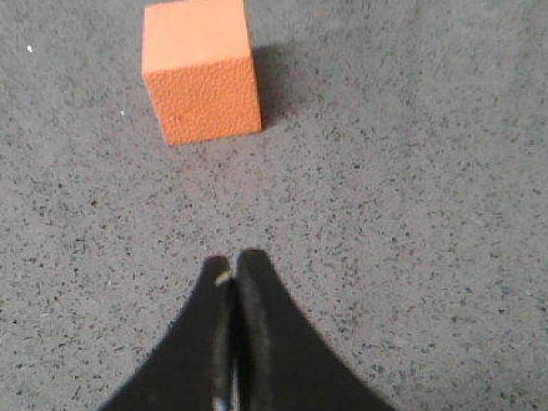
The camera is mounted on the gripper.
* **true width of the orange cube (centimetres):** 6
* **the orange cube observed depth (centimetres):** 33
